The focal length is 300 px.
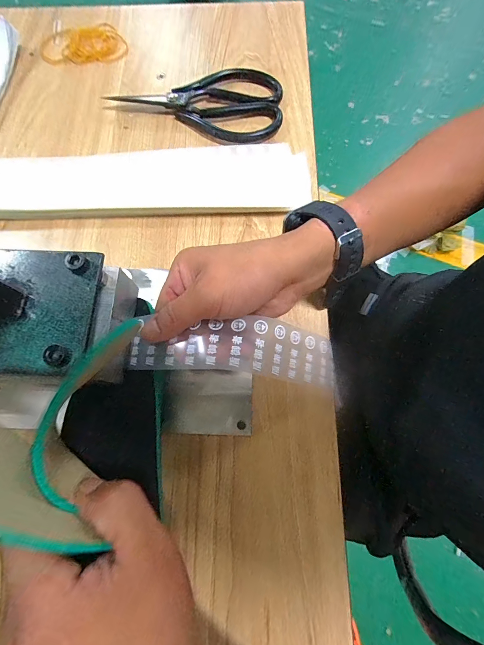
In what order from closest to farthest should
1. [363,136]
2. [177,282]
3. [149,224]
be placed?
[177,282] → [149,224] → [363,136]

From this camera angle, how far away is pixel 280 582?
213mm

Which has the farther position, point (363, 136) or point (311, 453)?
point (363, 136)

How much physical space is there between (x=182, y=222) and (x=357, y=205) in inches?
6.39

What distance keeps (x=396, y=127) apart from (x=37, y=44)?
1442 mm

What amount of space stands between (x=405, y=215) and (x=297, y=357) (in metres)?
0.136

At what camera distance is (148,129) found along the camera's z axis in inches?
12.95

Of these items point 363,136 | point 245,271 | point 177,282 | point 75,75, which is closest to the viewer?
point 245,271

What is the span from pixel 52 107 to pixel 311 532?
497 millimetres

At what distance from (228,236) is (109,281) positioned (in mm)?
127

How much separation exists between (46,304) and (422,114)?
5.895 feet

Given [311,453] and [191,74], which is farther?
[191,74]

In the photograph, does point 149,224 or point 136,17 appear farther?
point 136,17

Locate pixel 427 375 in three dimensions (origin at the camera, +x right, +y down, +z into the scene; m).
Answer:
(0.204, 0.058, 0.328)

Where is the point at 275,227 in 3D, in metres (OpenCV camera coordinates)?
(0.032, -0.092, 0.289)

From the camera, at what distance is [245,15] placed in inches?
15.08

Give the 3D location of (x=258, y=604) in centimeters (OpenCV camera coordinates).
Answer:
(1.2, 19.7, 20.9)

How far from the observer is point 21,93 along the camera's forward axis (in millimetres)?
348

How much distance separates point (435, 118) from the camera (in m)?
1.377

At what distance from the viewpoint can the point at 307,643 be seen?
7.90 inches

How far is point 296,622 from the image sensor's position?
0.671 feet

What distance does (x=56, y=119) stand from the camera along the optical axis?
33.6 cm

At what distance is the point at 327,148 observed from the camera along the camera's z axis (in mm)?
1314
